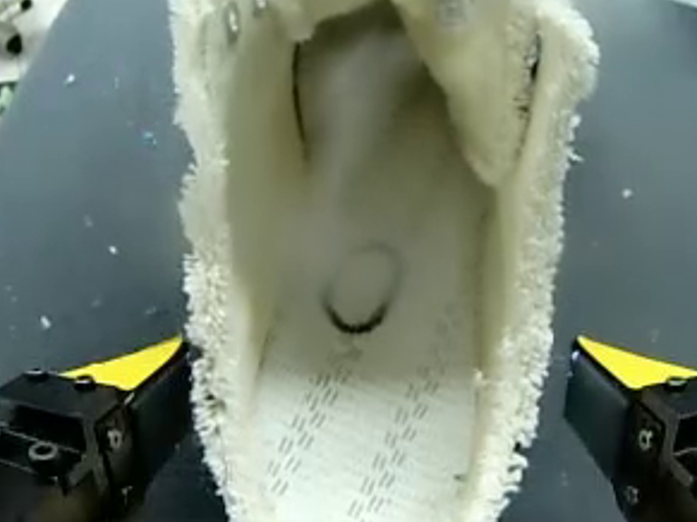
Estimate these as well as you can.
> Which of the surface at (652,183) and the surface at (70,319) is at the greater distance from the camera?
The surface at (652,183).
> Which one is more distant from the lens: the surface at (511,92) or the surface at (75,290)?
The surface at (75,290).
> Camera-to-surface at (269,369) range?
Approximately 14.6 cm.
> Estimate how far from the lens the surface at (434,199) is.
Approximately 17.5 cm.
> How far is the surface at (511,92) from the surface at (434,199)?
Approximately 7.5 cm.
